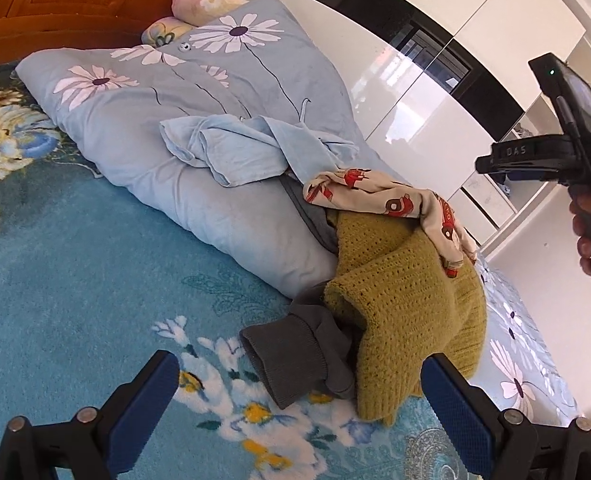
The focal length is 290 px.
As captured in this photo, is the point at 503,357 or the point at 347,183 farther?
the point at 503,357

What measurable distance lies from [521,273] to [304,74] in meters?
2.932

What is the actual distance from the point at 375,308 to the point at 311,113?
2.217ft

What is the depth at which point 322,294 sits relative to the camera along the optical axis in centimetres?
29.8

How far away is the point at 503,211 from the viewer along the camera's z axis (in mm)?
1550

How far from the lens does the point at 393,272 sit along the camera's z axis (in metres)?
0.292

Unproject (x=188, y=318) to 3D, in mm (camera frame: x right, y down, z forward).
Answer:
(-99, 71, 249)

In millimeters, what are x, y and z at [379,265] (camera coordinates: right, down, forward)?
(88, 26, 294)

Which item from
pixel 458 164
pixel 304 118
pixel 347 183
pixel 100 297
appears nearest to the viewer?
pixel 100 297

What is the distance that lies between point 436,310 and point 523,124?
2.195m

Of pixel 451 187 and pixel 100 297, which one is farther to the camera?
pixel 451 187

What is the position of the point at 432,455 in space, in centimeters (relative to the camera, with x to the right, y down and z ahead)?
(17.3, 26.4, 26.1)

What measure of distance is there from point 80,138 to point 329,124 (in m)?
0.699

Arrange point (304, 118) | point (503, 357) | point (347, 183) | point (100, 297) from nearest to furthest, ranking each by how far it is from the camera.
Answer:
point (100, 297) → point (347, 183) → point (503, 357) → point (304, 118)

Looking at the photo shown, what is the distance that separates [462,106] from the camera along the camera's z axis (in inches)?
50.81

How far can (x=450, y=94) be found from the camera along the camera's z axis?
1276 millimetres

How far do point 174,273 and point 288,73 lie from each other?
2.127 feet

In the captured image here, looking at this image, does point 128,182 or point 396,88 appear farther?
point 396,88

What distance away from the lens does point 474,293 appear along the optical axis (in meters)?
0.382

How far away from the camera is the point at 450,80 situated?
1240 mm

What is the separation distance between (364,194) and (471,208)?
1593 millimetres

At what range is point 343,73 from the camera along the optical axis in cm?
133.7

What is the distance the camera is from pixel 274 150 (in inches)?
15.62
